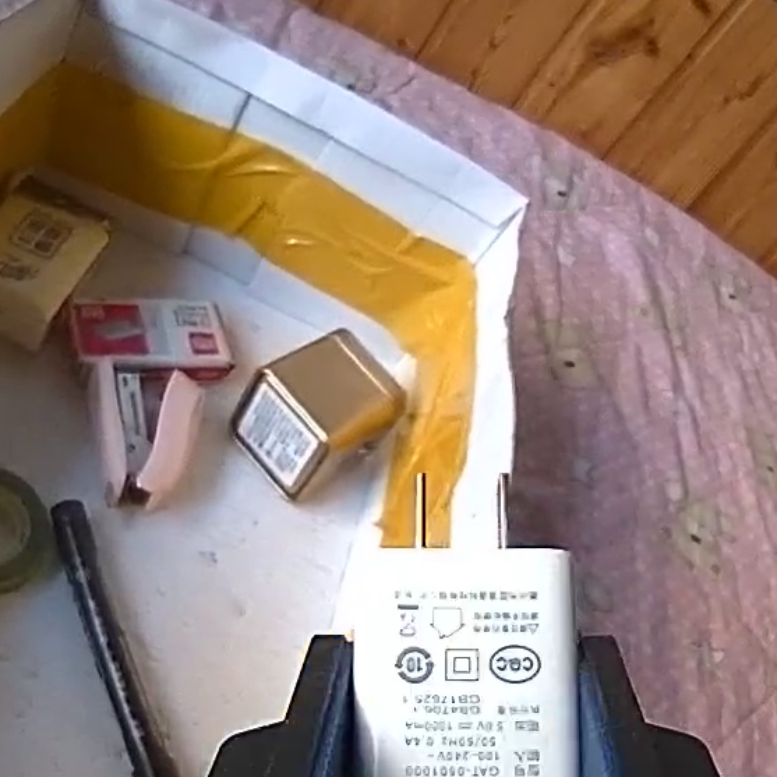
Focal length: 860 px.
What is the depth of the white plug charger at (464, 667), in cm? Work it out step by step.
Actual size ~ 2.9 cm
Opposite edges: (355, 667), (575, 667)
Apparent size = 575 - 355 = 220 px
Distance from the camera = focal length * actual size / apparent size = 860 * 2.9 / 220 = 11.3 cm
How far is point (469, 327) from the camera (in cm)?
35.8
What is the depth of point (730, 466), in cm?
55.2
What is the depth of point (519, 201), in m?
0.363
